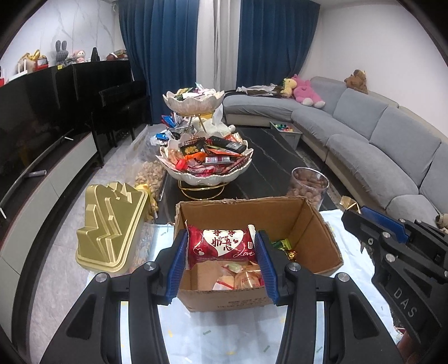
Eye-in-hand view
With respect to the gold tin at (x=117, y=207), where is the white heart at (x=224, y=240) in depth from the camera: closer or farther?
Closer

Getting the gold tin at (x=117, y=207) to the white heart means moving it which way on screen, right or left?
Right

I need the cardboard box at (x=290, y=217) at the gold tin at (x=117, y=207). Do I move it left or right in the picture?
Left

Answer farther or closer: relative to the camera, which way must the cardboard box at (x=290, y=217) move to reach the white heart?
Closer

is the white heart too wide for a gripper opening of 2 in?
No

